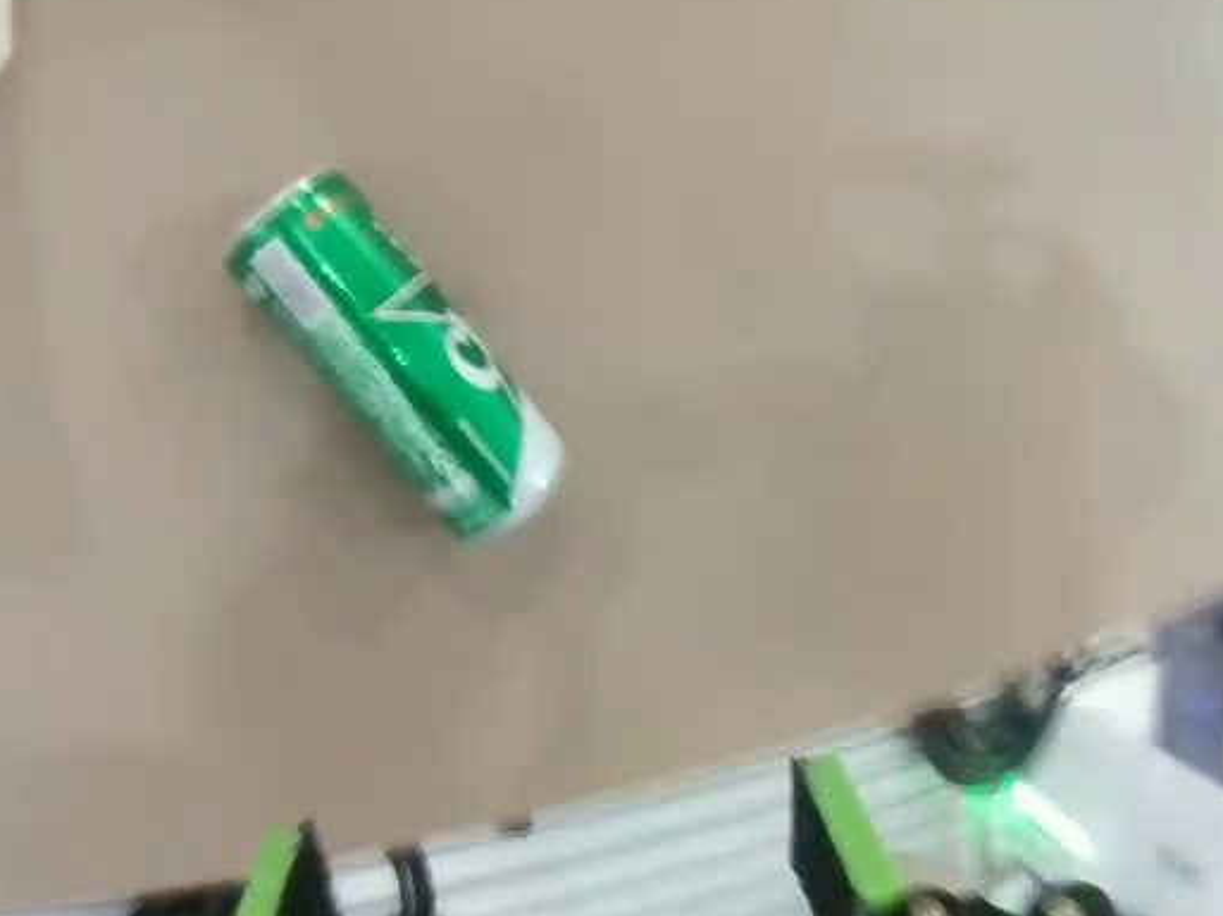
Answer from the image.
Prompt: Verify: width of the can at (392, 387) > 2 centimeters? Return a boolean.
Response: true

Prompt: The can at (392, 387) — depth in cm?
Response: approx. 27.6 centimeters

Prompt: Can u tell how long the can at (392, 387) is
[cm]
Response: approx. 13.6 centimeters

